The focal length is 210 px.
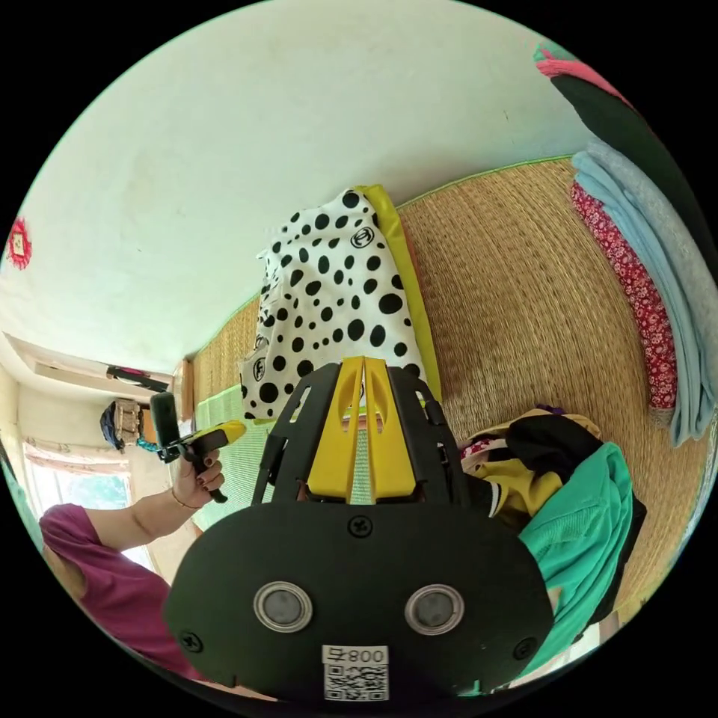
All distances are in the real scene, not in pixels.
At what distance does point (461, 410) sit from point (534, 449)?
15.4 cm

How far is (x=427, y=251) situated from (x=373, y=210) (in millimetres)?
124

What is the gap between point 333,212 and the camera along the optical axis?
0.276 meters

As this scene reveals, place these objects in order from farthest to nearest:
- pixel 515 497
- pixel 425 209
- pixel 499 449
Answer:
pixel 425 209 > pixel 499 449 > pixel 515 497

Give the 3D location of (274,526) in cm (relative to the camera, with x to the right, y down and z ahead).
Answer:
(-2.2, 4.2, 4.3)

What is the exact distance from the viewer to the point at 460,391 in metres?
0.282

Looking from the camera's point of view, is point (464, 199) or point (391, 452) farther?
point (464, 199)

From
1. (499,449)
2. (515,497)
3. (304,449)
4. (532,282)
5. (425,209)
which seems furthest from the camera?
(425,209)

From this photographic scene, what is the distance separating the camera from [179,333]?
742 mm

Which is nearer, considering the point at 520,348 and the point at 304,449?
the point at 304,449

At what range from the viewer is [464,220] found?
0.936 feet

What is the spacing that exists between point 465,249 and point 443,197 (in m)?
0.135

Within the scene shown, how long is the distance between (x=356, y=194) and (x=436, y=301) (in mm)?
207

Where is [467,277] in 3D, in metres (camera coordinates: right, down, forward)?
(0.172, -0.137, 0.285)

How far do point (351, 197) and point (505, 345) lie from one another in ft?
1.026

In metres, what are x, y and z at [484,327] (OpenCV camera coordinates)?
(0.184, -0.054, 0.269)

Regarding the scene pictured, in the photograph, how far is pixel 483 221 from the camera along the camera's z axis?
268mm

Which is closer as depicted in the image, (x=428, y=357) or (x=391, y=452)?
(x=391, y=452)

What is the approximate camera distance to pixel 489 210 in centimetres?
26.0

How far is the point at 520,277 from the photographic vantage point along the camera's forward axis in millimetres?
239

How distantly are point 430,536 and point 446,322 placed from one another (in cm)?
30.6

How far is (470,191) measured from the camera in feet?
0.906

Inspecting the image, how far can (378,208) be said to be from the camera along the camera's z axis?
0.258m
